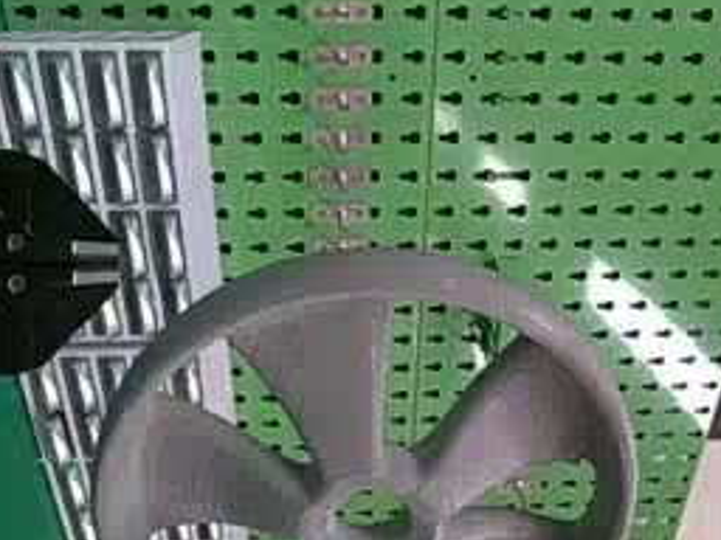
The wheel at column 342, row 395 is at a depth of 300 mm.
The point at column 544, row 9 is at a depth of 720 mm.
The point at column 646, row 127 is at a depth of 775 mm.
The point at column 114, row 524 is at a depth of 318 mm.
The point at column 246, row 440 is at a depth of 336 mm.
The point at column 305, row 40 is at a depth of 711 mm.
